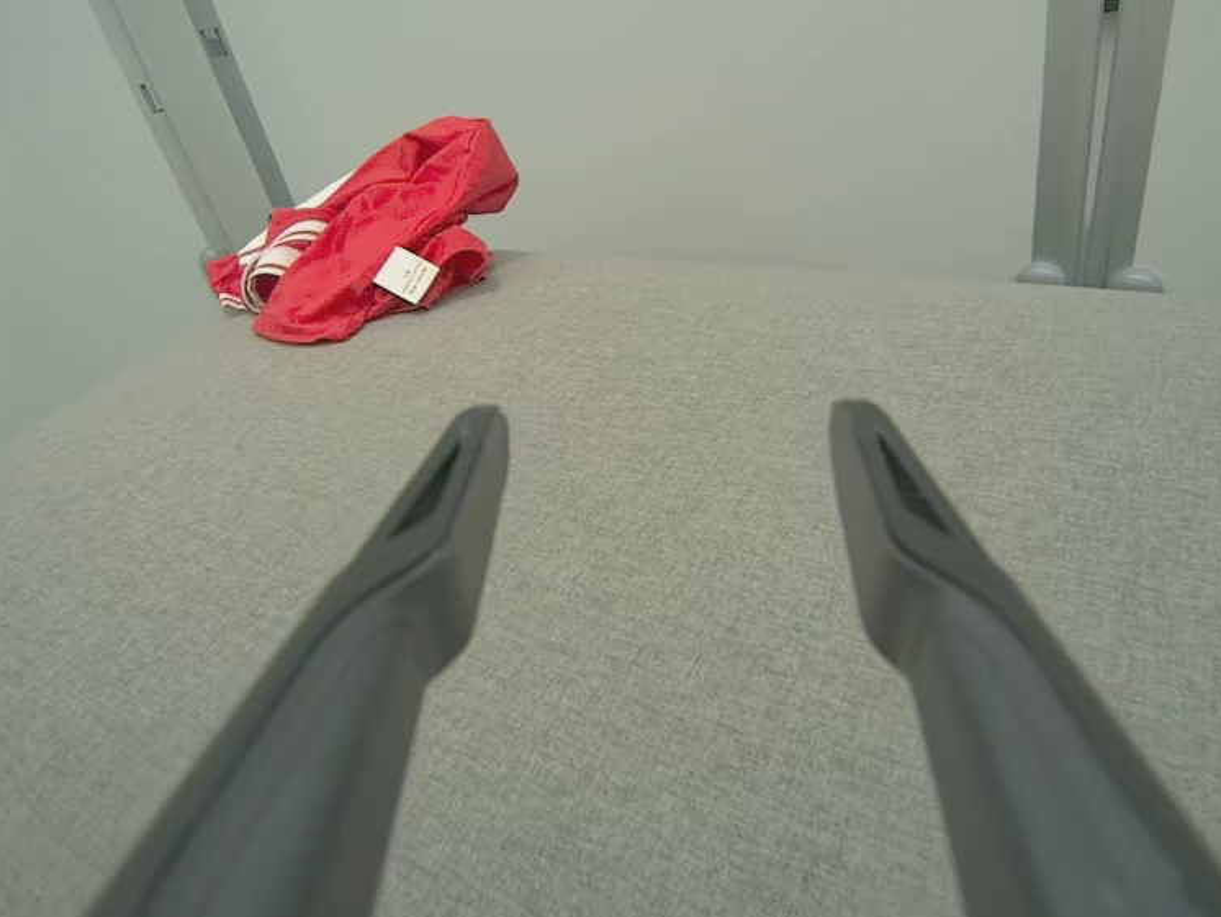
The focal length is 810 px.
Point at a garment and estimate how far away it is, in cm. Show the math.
Position in the image: (437, 179)
Edge pixels: (256, 317), (512, 165)
Span in the image = sqrt((512 - 256)^2 + (317 - 165)^2) = 298 px
Physical span: about 19.1 cm
Distance from the camera = focal length * physical span / span in the image = 810 * 19.1 / 298 = 51.9 cm
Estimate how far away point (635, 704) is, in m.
0.221
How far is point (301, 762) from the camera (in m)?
0.063
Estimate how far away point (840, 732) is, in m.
0.202
